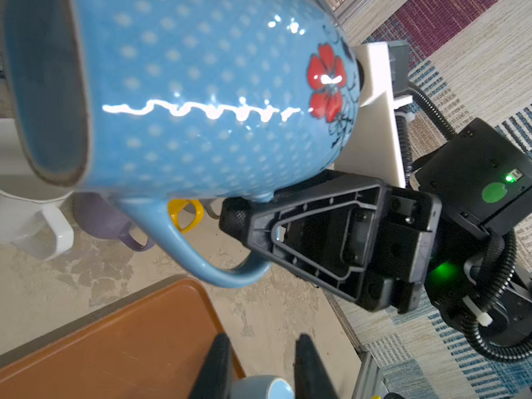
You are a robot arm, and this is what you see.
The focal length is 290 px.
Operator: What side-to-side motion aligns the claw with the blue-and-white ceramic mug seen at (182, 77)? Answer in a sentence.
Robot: That's 2.0cm to the left.
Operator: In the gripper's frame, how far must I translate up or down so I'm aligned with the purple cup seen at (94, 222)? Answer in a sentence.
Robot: Move the gripper 11.2cm down.
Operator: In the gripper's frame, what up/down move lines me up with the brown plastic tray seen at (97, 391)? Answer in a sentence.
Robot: It's 22.2cm down in the gripper's frame.
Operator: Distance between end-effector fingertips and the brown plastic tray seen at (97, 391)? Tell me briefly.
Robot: Approximately 30.8cm.
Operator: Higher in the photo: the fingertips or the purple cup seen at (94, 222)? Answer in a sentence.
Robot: The purple cup seen at (94, 222) is higher in the photo.
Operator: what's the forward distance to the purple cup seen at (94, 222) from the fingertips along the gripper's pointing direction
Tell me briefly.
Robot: 24.5cm from the fingertips.
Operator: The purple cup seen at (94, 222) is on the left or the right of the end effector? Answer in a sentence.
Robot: I'm going with left.
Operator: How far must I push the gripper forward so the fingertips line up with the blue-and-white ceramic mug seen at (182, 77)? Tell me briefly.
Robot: Approximately 0.9cm.
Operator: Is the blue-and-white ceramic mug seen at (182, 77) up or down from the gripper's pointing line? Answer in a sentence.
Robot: The gripper should go up.
